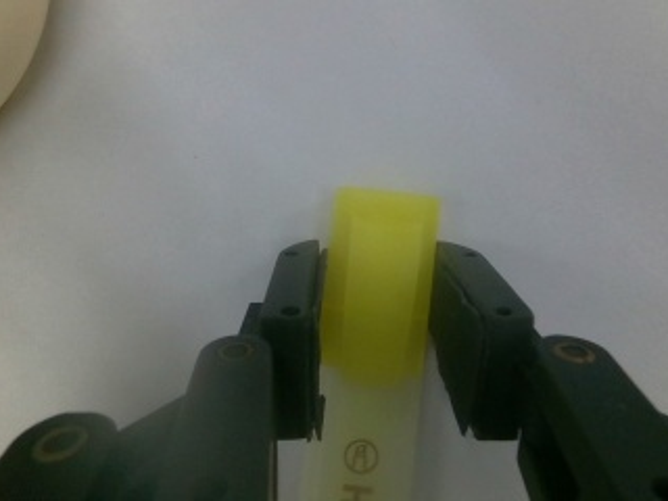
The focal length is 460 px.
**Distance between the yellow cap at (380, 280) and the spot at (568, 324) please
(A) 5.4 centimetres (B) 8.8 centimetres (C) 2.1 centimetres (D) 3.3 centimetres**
A

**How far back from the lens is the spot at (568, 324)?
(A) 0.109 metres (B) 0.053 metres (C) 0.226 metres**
A

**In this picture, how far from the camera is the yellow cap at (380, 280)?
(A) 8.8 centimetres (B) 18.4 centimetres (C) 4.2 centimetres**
A

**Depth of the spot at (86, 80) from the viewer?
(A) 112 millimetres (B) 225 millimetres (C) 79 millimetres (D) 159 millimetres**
A

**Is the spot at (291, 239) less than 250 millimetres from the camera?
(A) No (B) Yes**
B

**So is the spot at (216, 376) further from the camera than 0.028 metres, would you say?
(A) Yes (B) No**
A

